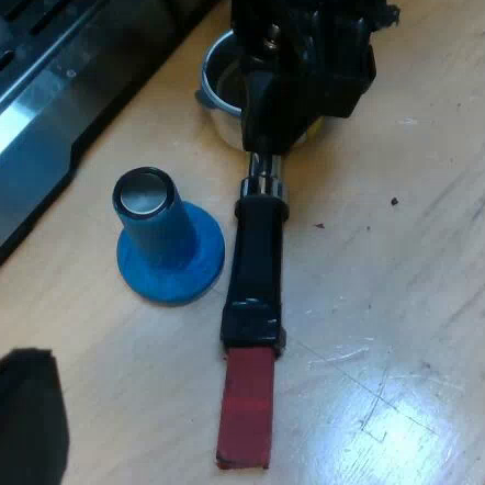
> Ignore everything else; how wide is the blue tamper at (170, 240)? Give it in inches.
1.8 in
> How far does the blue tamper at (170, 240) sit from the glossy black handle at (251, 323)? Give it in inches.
1.9 in
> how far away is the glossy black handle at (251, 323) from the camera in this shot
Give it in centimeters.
28.1 cm
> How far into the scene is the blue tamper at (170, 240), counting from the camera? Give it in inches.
10.9 in
